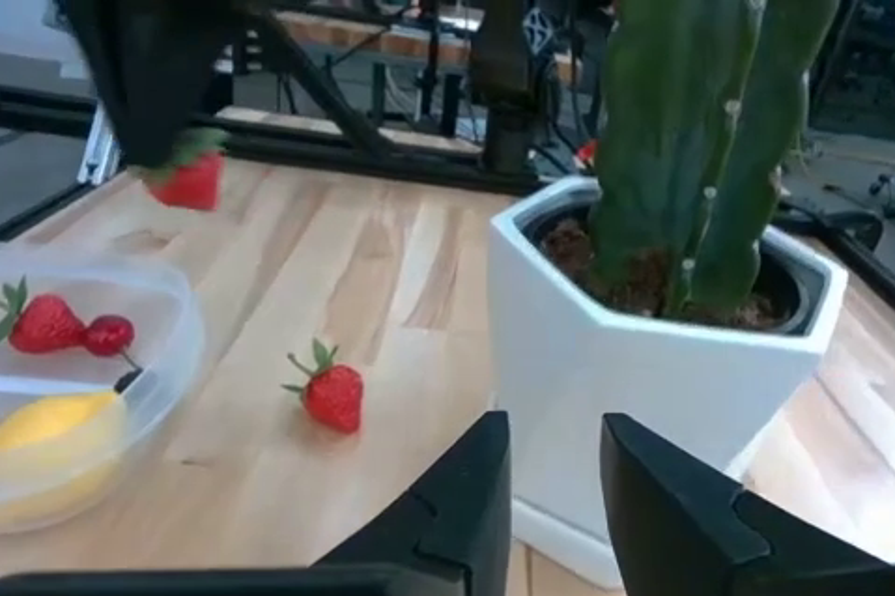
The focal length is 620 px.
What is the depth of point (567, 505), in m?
0.257
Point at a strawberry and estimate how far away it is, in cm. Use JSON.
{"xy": [331, 395], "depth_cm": 31.2}
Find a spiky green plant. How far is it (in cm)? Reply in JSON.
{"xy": [709, 56], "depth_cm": 18.6}
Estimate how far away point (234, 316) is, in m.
0.395
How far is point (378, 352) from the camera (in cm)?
38.7
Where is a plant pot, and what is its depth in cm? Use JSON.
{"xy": [593, 361], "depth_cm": 19.9}
